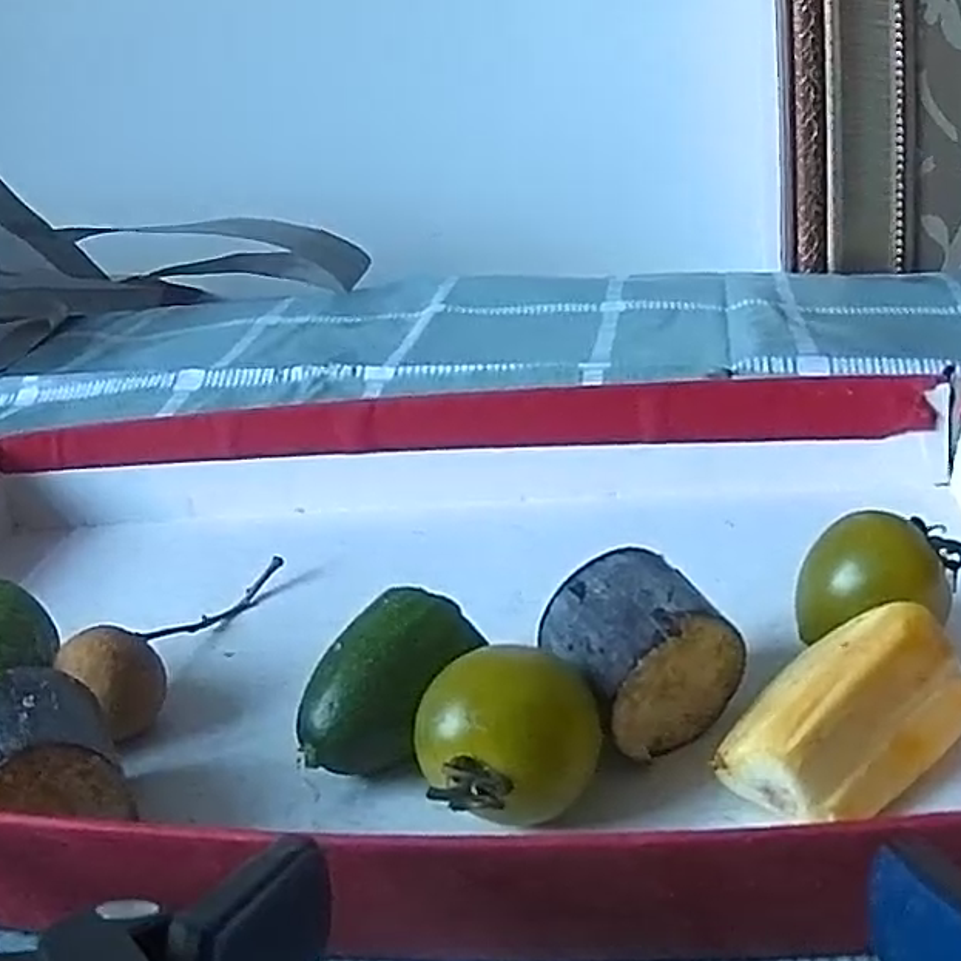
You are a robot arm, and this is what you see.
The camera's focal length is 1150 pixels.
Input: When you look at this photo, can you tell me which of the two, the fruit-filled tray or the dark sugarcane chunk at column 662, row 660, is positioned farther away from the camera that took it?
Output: fruit-filled tray
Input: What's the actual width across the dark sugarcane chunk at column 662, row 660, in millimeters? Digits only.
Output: 29
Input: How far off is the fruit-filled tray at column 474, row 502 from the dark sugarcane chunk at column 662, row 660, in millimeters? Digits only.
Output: 140
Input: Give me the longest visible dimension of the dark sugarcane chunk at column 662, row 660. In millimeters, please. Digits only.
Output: 42
